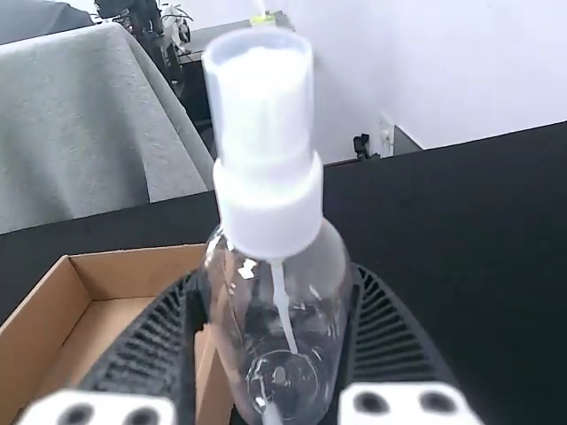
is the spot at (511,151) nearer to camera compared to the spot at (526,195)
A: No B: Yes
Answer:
A: No
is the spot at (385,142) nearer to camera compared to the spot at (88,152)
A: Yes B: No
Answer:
B: No
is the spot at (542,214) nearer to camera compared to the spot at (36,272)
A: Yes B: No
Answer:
A: Yes
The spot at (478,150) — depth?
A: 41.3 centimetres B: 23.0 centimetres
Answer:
A: 41.3 centimetres
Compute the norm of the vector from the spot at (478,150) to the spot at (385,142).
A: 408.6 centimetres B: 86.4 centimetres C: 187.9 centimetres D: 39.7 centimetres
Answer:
B: 86.4 centimetres
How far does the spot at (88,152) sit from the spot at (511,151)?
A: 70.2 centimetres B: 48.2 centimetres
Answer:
B: 48.2 centimetres
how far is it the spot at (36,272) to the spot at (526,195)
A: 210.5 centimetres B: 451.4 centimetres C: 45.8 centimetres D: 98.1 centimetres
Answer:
C: 45.8 centimetres
